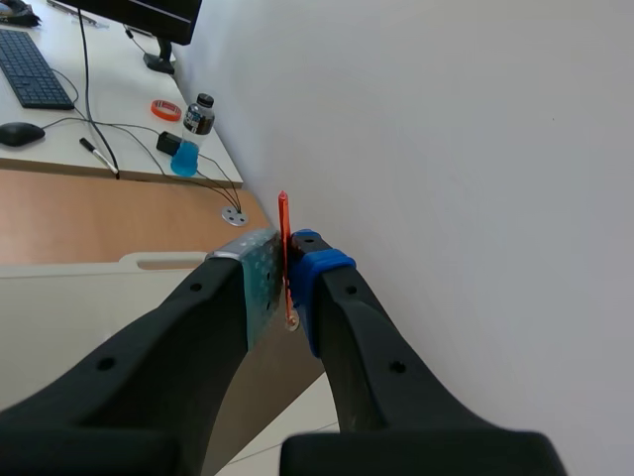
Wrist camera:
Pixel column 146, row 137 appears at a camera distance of 108.8 cm.
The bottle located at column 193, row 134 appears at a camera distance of 99.1 cm.
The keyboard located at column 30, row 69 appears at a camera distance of 104.1 cm.
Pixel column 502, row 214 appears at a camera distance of 60.1 cm.
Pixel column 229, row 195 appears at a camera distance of 109.5 cm.
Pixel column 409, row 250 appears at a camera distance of 73.5 cm.
